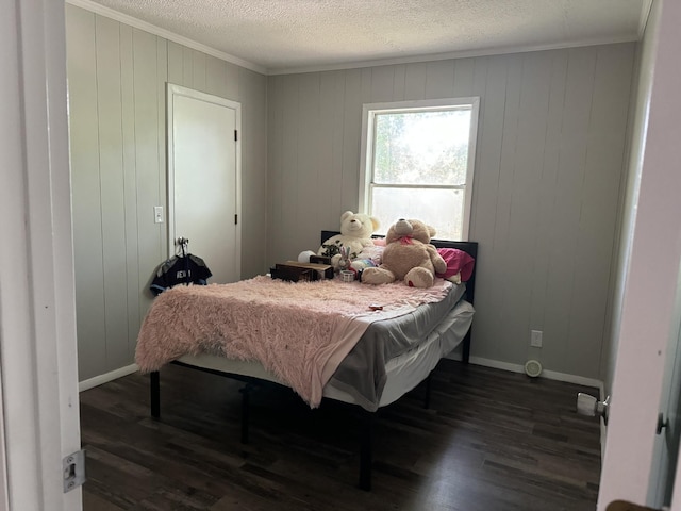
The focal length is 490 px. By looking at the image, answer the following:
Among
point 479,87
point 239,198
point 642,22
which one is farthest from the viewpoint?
point 239,198

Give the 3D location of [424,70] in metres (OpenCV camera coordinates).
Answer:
(0.67, -1.49, 3.94)

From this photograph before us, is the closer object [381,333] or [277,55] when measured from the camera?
[381,333]

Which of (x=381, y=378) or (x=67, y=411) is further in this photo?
(x=381, y=378)

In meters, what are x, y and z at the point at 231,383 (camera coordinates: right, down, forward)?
(-0.77, 0.90, 3.44)

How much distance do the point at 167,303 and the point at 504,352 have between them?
8.54 ft

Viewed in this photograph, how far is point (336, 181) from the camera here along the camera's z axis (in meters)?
4.39

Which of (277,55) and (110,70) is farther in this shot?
(277,55)

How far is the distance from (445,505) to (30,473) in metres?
1.84

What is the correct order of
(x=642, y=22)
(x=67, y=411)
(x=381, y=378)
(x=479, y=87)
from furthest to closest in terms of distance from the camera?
1. (x=479, y=87)
2. (x=642, y=22)
3. (x=381, y=378)
4. (x=67, y=411)

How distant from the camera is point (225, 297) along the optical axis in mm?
2662

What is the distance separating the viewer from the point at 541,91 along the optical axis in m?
3.56

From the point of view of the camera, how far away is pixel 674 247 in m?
0.50

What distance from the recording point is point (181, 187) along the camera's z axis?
3.83 meters

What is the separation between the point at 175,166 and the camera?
148 inches

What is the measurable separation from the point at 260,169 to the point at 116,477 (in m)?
3.03

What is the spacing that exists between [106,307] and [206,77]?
1970 millimetres

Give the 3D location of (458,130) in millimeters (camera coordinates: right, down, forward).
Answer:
(942, -1002, 3904)

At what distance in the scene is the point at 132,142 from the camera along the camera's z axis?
3.42 metres

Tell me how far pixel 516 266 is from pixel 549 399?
3.31 ft

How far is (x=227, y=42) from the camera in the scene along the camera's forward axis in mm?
3773

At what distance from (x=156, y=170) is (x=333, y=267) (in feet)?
4.91

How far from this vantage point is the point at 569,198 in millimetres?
3555
